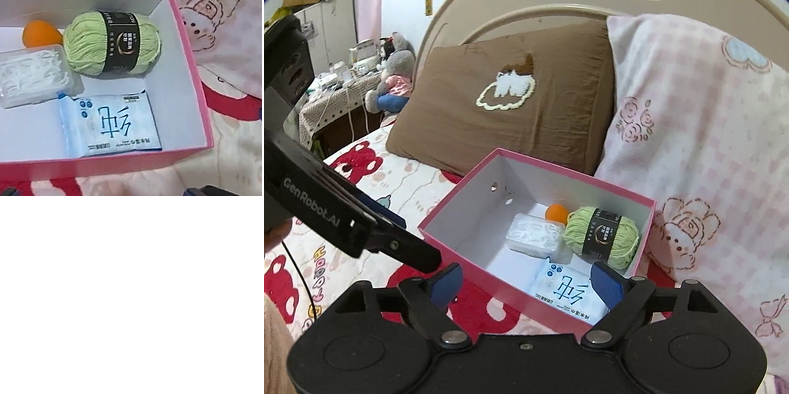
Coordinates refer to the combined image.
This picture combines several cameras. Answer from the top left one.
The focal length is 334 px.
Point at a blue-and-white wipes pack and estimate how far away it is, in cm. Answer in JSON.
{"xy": [110, 124], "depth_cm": 38.7}
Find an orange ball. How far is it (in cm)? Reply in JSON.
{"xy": [39, 32], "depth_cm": 37.2}
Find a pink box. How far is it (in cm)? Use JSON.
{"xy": [49, 168], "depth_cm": 31.9}
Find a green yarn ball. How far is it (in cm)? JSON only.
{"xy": [112, 44], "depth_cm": 36.3}
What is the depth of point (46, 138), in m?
0.37
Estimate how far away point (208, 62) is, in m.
0.48
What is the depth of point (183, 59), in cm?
37.3
